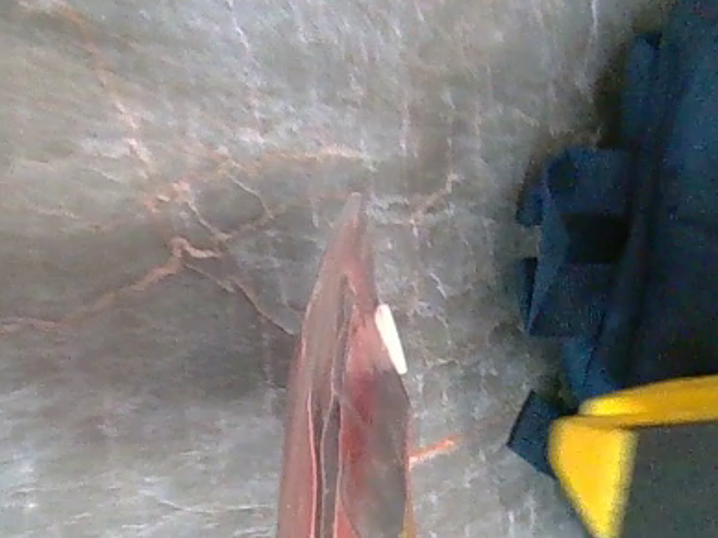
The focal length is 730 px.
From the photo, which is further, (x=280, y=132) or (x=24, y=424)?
(x=280, y=132)

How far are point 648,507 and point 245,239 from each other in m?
0.135

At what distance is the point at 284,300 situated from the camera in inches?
8.54

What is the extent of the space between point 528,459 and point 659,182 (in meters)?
0.120

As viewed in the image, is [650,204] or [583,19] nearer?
[650,204]

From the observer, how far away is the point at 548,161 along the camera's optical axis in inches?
11.56

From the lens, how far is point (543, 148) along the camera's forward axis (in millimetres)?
291

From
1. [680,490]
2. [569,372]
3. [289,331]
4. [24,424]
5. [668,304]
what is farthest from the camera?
[569,372]

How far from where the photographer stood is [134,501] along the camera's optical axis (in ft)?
0.623

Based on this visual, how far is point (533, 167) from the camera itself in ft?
0.946

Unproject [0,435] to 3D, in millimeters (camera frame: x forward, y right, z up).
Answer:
(166, -86, -40)

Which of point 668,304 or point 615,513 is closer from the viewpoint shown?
point 615,513

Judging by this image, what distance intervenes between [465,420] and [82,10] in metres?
0.189

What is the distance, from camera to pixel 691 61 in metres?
0.264

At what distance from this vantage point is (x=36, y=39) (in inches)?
6.57

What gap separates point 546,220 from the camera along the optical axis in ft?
0.893

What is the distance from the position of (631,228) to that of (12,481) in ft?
0.731

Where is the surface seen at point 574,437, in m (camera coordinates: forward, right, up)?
(0.225, 0.066, -0.052)

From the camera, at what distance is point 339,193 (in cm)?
22.8

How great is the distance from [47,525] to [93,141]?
3.83 inches

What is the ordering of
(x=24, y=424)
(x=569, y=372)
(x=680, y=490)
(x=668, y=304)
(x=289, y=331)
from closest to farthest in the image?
(x=24, y=424) → (x=680, y=490) → (x=289, y=331) → (x=668, y=304) → (x=569, y=372)

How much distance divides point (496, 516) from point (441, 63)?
17.7cm

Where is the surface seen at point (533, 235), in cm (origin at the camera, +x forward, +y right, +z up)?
(29.2, 6.8, 1.2)
